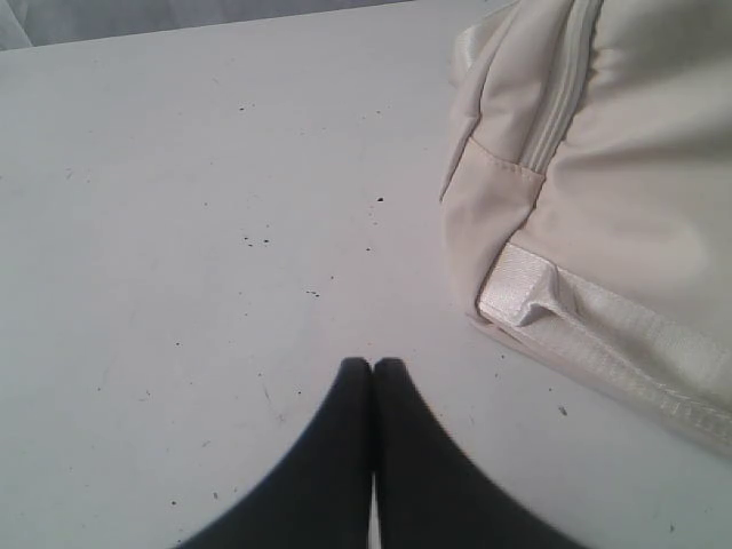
- distance camera to the zipper (centimetres): 25.0
- the zipper vertical misalignment, end effector frame (centimetres; use signs: + is down): -5.2
- the zipper offset from gripper (L/R) (centimetres; use signs: + is right): +8.7
